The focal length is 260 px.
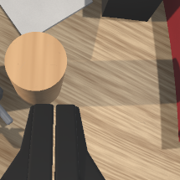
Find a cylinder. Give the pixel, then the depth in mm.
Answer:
(36, 67), 112 mm

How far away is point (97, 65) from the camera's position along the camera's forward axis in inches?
6.39

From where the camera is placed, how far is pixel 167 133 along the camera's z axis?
160 millimetres

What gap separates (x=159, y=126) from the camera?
0.525 feet

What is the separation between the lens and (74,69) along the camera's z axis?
159 millimetres

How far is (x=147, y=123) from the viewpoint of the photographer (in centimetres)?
15.9

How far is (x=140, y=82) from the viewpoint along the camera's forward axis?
16.5cm
